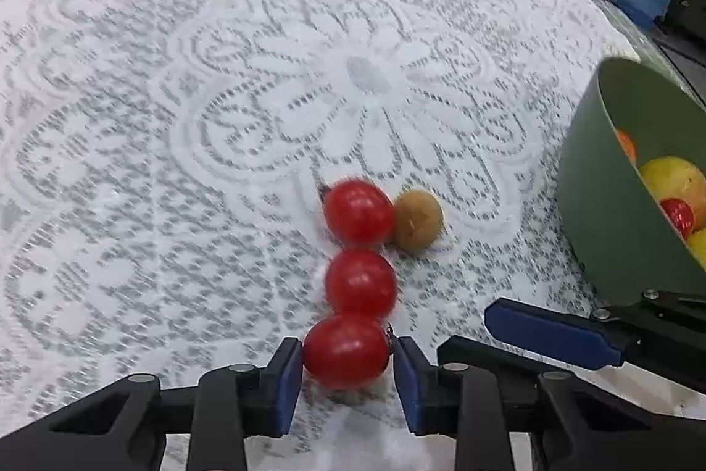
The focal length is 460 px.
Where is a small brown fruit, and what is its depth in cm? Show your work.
Pixel: (417, 219)
Endpoints: (414, 255), (420, 188)
Size in pixels = sqrt((420 - 414)^2 + (255 - 188)^2) = 67 px
Real size: about 3.1 cm
Distance = focal length * real size / size in pixels = 460 * 3.1 / 67 = 21.3 cm
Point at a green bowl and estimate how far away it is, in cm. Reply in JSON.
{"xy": [597, 172], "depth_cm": 20.3}
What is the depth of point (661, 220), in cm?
16.9
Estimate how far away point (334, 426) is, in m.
0.169
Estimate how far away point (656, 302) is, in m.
0.153
